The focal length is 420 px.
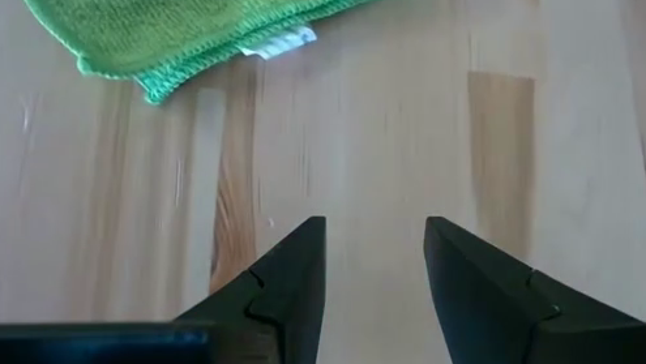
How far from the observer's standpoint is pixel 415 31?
16.6 cm

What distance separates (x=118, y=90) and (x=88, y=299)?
66 millimetres

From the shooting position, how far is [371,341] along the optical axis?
0.142 metres

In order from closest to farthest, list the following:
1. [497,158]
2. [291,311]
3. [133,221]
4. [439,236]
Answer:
[291,311]
[439,236]
[133,221]
[497,158]

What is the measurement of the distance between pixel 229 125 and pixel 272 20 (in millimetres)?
39

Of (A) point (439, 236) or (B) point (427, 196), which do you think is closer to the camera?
(A) point (439, 236)

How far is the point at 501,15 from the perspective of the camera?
17.6 cm

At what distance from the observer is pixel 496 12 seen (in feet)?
0.574

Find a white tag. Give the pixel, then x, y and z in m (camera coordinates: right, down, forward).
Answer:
(276, 43), at (-0.016, -0.049, 0.148)

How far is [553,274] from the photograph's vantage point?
158 mm

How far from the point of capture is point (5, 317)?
0.126 m

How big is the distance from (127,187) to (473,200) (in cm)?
12.1

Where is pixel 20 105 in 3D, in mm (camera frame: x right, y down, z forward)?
(-95, -24, 136)

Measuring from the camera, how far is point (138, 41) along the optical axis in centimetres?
14.0

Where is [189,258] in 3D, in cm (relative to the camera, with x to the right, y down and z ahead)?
(-4.2, 2.4, 13.7)

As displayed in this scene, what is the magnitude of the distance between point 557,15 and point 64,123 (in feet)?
0.660

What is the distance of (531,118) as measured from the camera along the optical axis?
0.169 meters

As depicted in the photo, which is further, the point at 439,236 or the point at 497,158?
the point at 497,158
